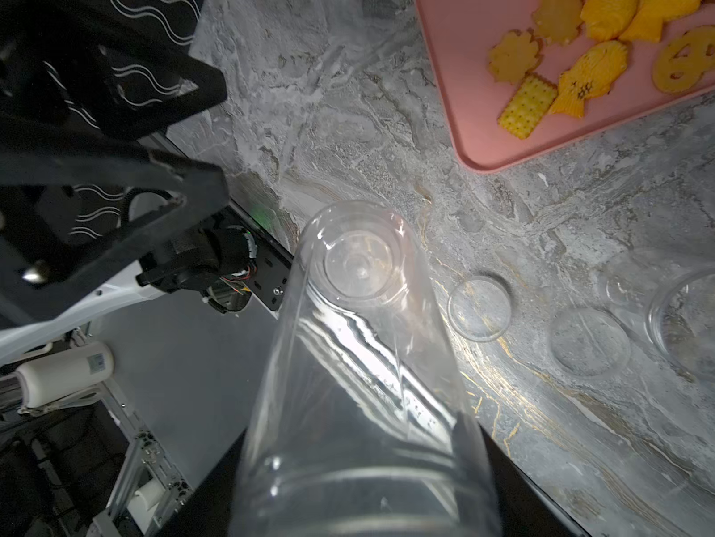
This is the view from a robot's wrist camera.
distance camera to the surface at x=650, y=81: 0.24 meters
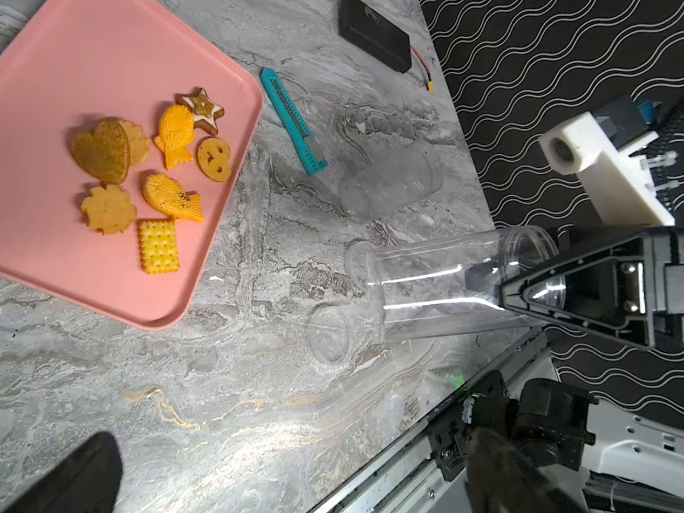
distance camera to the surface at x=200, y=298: 0.35 meters
